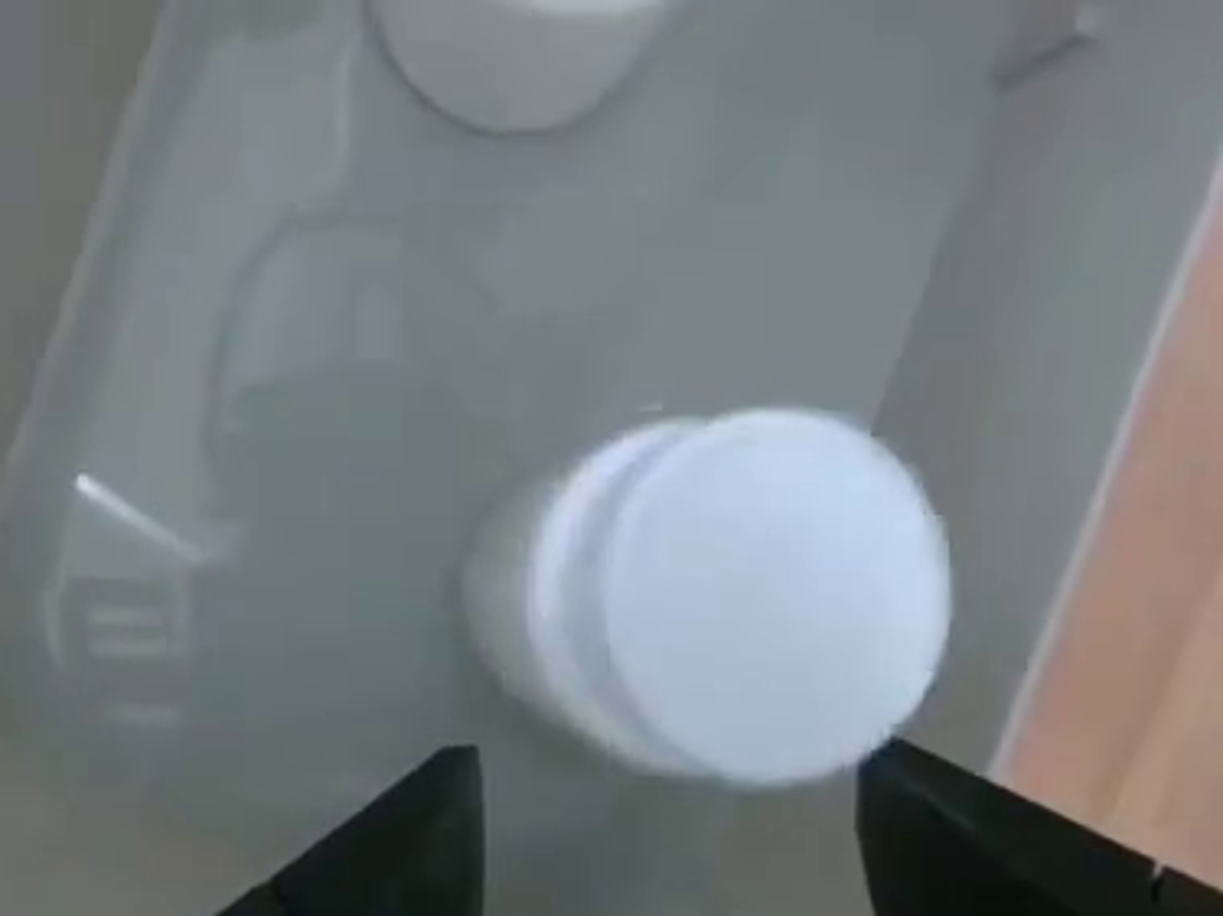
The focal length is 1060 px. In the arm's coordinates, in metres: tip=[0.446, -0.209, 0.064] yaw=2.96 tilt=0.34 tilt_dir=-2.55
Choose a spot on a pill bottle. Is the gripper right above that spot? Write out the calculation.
Pill bottle: at (715, 604)
Where the gripper would land: (547, 678)
Offset right in the picture ≈ 0.000 m
Offset up in the picture ≈ 0.019 m
Picture right, in the arm's axes = (cos(yaw), sin(yaw)) = (cos(2.96), sin(2.96)) = (-0.984, 0.181)
Picture up, in the arm's axes = (-sin(yaw), cos(yaw)) = (-0.181, -0.984)
Move = offset right · picture right + offset up · picture up = 0.000 · (-0.984, 0.181) + 0.019 · (-0.181, -0.984) = (-0.003, -0.019) m
New position = tip + move = (0.446, -0.209) + (-0.003, -0.019) = (0.443, -0.228) m
Distance to move = √((-0.003)² + (-0.019)²) = 0.019 m
Lined up (within 0.02 m)? 0.019 < 0.02, so yes
